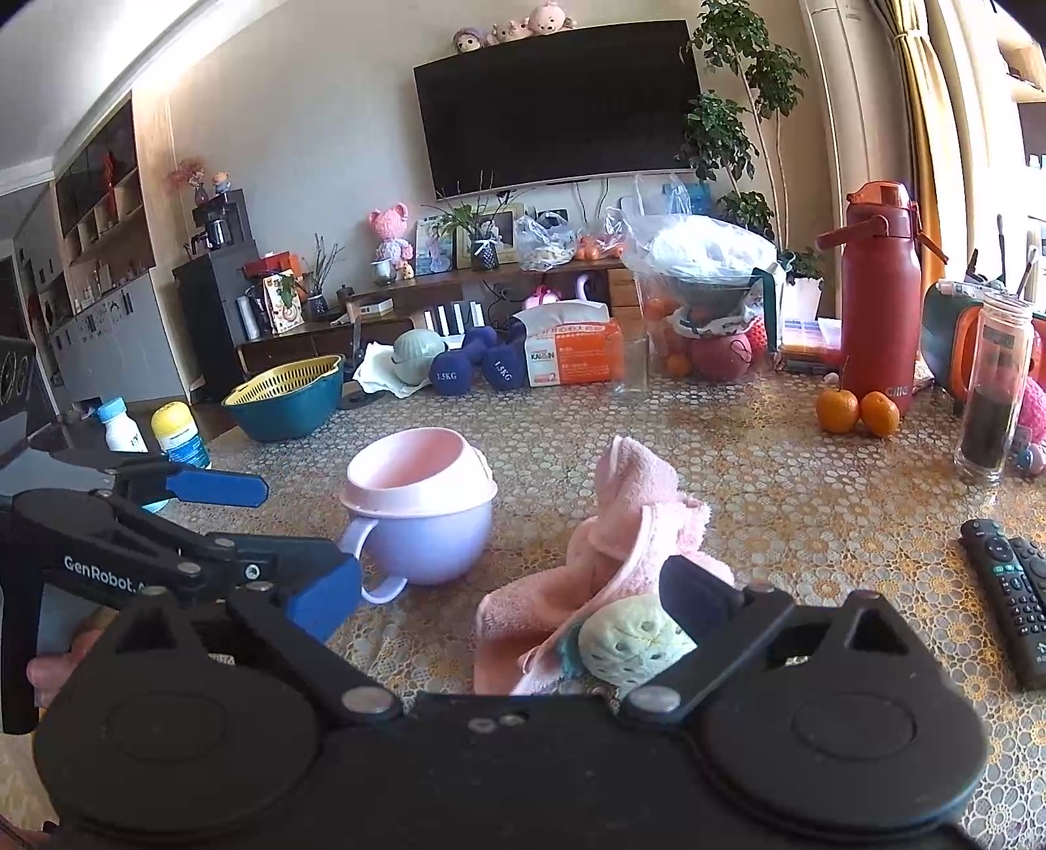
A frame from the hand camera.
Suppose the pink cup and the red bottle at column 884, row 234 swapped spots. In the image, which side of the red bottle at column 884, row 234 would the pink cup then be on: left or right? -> right
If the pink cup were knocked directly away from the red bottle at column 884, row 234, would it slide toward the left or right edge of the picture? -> left
